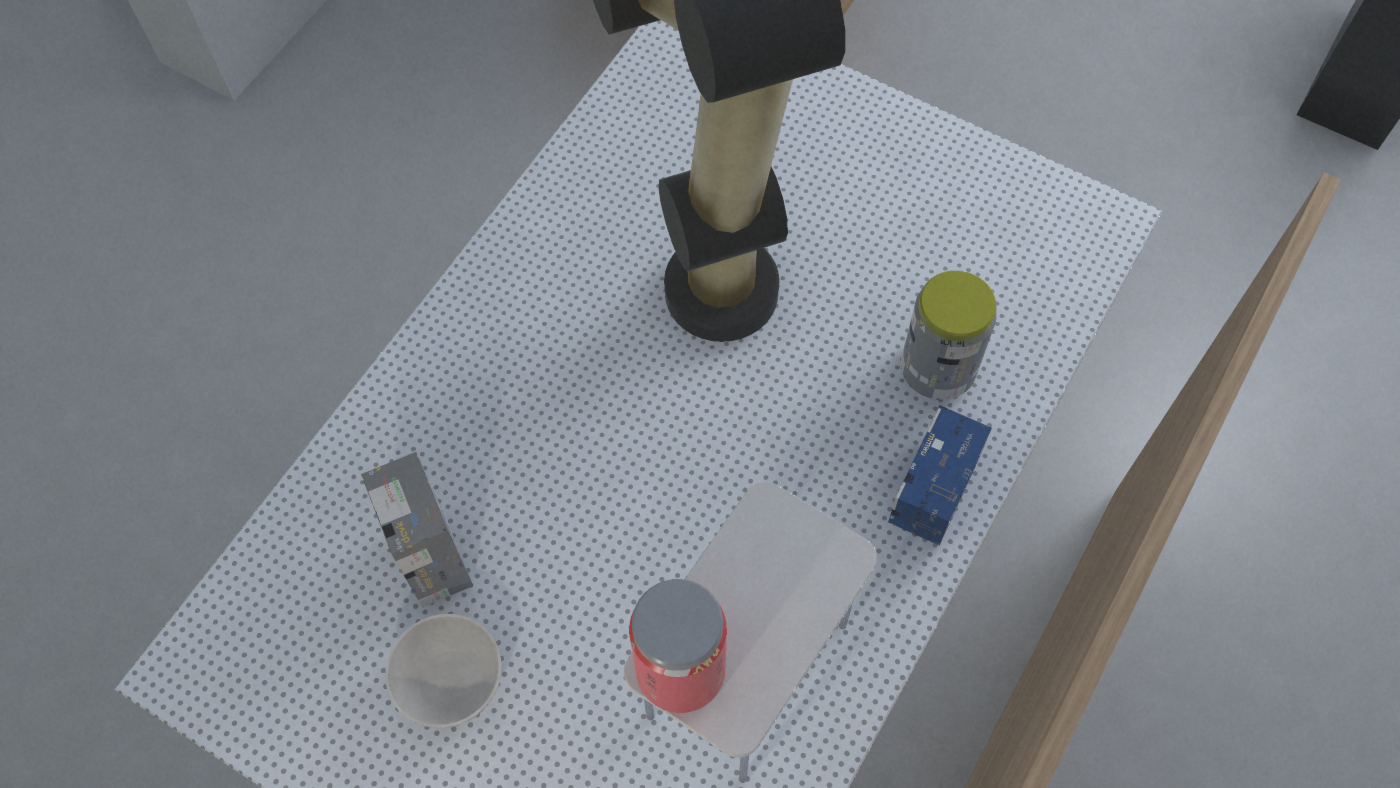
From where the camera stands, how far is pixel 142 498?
2.43 meters

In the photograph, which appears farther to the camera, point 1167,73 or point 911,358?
point 1167,73

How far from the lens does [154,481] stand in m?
2.44

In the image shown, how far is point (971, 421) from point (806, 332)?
240mm

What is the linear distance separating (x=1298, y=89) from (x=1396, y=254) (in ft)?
1.30

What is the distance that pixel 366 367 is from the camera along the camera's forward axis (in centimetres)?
253.7

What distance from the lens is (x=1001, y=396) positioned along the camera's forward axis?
1657mm

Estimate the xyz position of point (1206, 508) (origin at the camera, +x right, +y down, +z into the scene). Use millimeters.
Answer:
(854, 193, 2405)

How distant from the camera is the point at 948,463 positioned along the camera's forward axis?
1541mm

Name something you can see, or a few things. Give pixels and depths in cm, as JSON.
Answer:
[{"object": "jar", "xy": [948, 334], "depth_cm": 152.2}]

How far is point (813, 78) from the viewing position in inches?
73.49

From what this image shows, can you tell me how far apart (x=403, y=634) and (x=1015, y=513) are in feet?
4.09

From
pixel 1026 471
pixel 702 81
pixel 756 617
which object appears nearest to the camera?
pixel 702 81

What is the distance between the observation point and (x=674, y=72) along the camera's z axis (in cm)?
187.3

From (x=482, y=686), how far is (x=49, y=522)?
1261 mm

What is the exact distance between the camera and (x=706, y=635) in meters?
1.18

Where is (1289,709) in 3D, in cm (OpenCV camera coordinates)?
(93.0, 49.8, 225.2)

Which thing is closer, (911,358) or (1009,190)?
(911,358)
